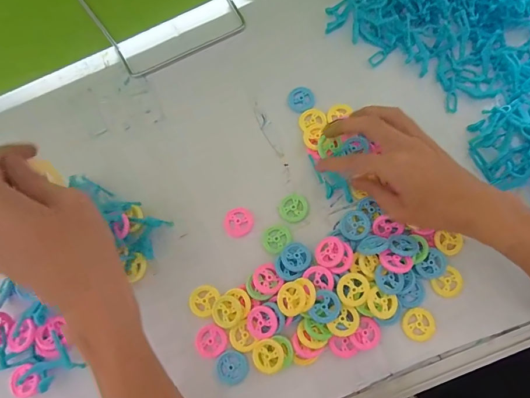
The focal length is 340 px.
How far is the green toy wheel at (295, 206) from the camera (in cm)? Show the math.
Edge pixels: (278, 208), (309, 208)
Real size ≈ 3.2 cm
Size in the image = 309 - 278 = 31 px
Distance from the camera = focal length × real size / size in the image = 340 × 3.2 / 31 = 35.1 cm
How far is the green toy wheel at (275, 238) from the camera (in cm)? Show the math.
Edge pixels: (264, 249), (288, 227)
Real size ≈ 3.2 cm
Size in the image = √((288 - 264)² + (249 - 227)²) = 33 px
Distance from the camera = focal length × real size / size in the image = 340 × 3.2 / 33 = 33.0 cm
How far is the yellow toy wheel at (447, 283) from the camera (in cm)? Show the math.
Edge pixels: (436, 293), (460, 273)
Real size ≈ 3.0 cm
Size in the image = √((460 - 436)² + (293 - 273)²) = 31 px
Distance from the camera = focal length × real size / size in the image = 340 × 3.0 / 31 = 32.9 cm
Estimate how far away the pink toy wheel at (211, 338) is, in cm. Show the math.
Edge pixels: (212, 323), (212, 358)
Real size ≈ 3.4 cm
Size in the image = 358 - 323 = 35 px
Distance from the camera = focal length × real size / size in the image = 340 × 3.4 / 35 = 33.0 cm
